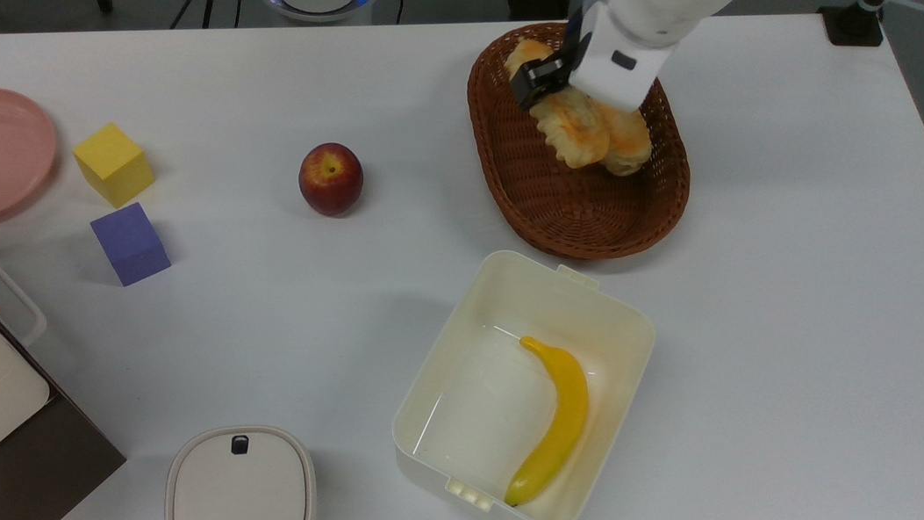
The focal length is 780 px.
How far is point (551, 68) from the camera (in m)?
0.757
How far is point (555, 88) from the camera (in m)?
0.792
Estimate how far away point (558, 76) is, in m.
0.762
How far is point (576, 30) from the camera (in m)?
0.713
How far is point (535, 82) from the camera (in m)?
0.754
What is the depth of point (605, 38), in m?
0.649
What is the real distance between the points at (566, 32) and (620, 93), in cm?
11.3
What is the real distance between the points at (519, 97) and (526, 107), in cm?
5.0
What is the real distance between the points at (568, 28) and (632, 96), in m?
0.117
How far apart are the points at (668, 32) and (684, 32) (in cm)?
1.5
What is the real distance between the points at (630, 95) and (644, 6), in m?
0.073
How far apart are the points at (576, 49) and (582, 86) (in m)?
0.078
